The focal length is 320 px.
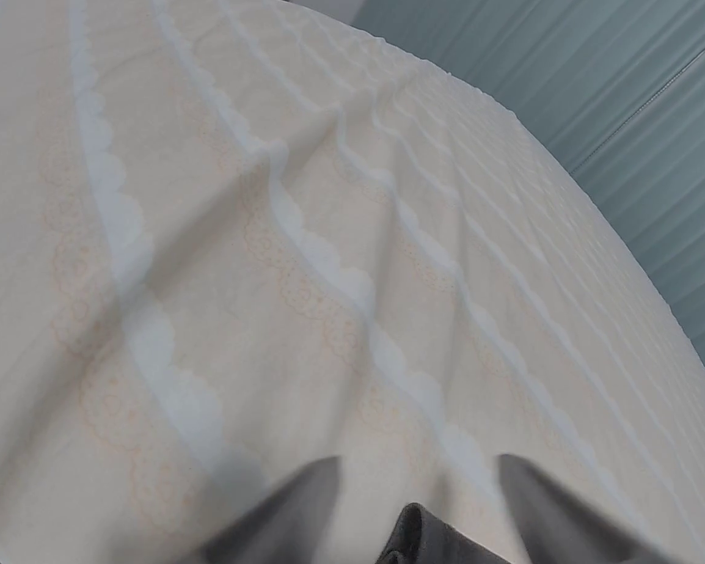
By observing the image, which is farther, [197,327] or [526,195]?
[526,195]

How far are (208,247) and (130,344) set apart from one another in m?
0.046

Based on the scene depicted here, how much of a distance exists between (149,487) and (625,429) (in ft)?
1.022

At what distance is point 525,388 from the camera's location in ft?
0.518

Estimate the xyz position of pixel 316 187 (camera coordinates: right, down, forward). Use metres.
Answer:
(-0.020, -0.051, 0.171)

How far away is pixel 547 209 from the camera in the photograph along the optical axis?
1.351 ft

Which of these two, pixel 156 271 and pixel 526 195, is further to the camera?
pixel 526 195

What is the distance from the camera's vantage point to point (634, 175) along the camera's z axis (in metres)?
0.983

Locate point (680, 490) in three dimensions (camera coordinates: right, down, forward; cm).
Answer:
(33.1, 21.9, 17.4)

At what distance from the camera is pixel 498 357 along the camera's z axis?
0.163m

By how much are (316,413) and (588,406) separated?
0.202m

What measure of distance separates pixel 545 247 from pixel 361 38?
1.440ft

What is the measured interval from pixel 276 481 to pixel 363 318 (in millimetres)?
71

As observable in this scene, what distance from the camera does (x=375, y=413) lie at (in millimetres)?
111

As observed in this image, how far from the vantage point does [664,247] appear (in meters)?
0.956

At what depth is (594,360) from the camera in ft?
0.724

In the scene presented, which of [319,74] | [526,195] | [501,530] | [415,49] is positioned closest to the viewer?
[501,530]

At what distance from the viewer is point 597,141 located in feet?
3.469

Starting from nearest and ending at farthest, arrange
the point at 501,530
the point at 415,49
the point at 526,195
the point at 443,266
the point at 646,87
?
the point at 501,530, the point at 443,266, the point at 526,195, the point at 646,87, the point at 415,49

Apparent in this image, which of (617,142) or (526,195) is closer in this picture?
(526,195)

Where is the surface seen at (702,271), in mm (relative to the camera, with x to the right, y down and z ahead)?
(1489, -80, 850)

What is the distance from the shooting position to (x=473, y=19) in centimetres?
126.5

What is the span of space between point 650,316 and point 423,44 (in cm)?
176.1
